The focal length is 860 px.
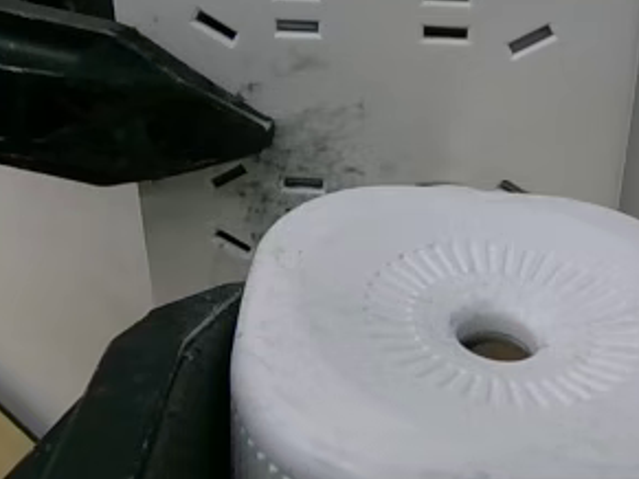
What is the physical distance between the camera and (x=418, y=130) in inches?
5.90

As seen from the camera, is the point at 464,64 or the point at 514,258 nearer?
the point at 514,258

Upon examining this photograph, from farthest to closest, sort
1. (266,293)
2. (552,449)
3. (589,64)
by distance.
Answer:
1. (589,64)
2. (266,293)
3. (552,449)

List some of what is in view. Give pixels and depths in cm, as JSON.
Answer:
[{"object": "mosquito repellent heater", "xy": [503, 425], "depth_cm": 7.4}]

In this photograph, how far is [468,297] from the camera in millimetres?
96

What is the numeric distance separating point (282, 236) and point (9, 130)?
6.5cm

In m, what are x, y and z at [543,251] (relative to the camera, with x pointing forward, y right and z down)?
(0.102, 0.027, 0.002)

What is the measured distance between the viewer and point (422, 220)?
0.109 metres

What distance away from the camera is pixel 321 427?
7.4cm

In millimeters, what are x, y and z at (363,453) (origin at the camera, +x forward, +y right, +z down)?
(71, 4, 18)

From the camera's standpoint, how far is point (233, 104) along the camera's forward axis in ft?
0.479

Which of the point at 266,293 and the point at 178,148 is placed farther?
the point at 178,148

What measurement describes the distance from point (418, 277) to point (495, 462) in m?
0.031

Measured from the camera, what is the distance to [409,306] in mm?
92

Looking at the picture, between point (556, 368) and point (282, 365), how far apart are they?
0.088 ft

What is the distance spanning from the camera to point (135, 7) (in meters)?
0.146

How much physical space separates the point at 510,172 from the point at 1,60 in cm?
8.7

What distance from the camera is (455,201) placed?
11.4cm
